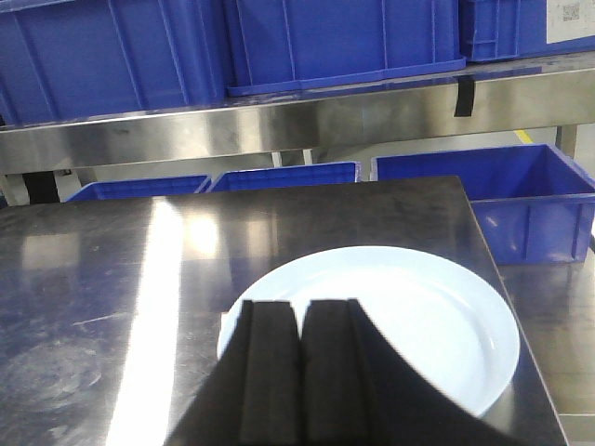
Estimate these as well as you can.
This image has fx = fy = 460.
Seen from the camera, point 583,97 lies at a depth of 491 mm.
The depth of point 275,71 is 692 mm.
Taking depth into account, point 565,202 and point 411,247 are 747 mm apart.
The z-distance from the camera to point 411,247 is 406 mm.
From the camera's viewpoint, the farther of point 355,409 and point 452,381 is point 452,381.
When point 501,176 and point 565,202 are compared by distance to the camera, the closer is point 565,202.
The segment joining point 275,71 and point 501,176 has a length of 726 mm.
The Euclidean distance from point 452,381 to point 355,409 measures 217 mm.
